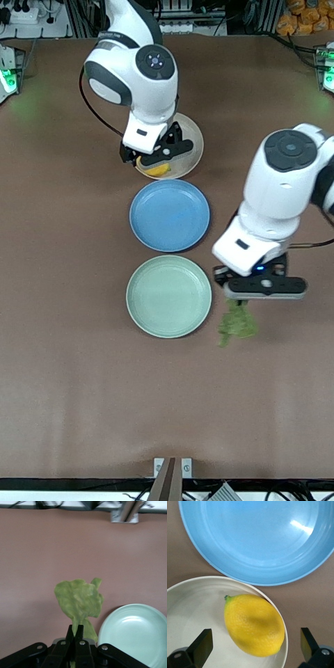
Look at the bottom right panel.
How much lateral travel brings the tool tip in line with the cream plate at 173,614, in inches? left by 4.6
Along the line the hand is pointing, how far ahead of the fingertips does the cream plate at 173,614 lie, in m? 0.040
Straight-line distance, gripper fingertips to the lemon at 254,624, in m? 0.007
